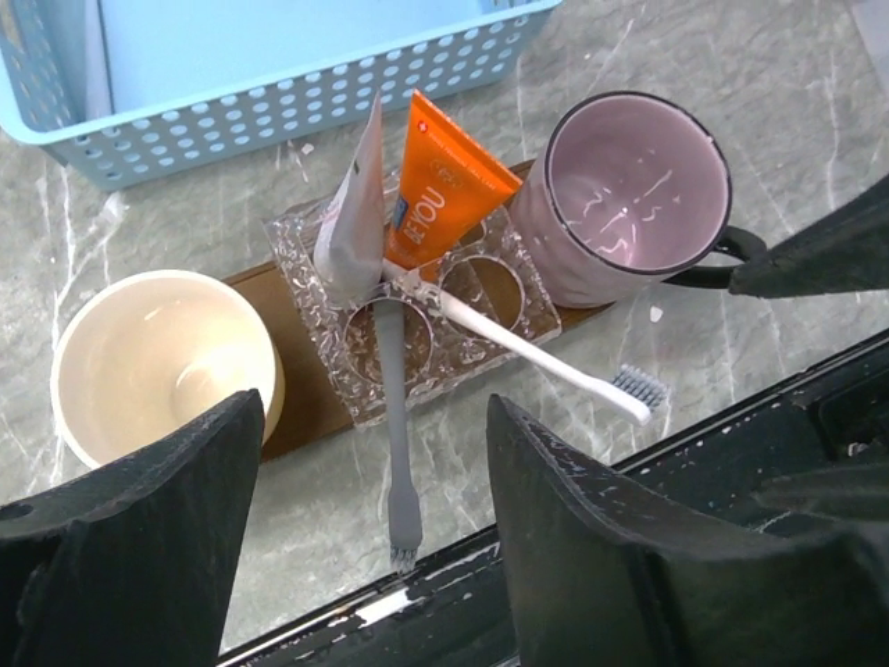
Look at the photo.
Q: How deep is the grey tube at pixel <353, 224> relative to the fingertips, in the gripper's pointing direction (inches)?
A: roughly 2.7in
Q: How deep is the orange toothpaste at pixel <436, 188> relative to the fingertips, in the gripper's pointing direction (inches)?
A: roughly 4.2in
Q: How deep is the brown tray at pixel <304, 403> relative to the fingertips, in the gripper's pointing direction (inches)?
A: roughly 3.8in
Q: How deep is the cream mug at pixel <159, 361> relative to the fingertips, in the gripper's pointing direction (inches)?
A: roughly 3.5in
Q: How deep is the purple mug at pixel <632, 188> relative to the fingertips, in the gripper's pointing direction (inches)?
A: roughly 7.6in
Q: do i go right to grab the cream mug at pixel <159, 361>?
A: no
